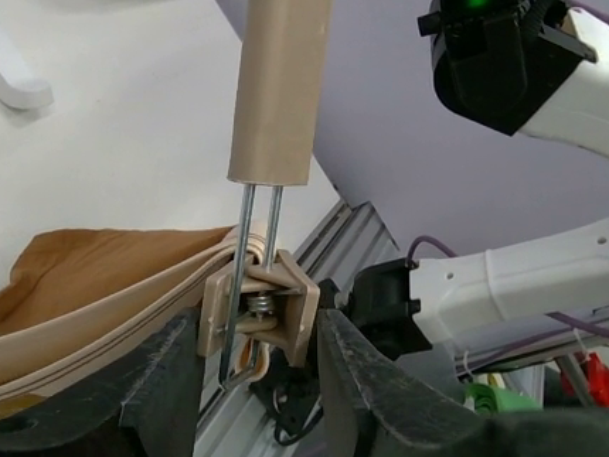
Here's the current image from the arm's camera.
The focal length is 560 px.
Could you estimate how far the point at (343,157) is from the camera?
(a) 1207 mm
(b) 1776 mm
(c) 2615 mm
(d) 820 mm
(d)
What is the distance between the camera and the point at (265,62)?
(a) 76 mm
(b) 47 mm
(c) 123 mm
(c)
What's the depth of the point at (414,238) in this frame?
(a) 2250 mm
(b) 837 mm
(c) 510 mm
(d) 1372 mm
(b)
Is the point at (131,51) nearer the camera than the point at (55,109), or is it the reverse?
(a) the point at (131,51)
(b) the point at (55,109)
(b)
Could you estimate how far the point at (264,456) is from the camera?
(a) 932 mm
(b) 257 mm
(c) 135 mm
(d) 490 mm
(d)
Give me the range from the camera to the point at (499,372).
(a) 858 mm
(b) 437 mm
(a)
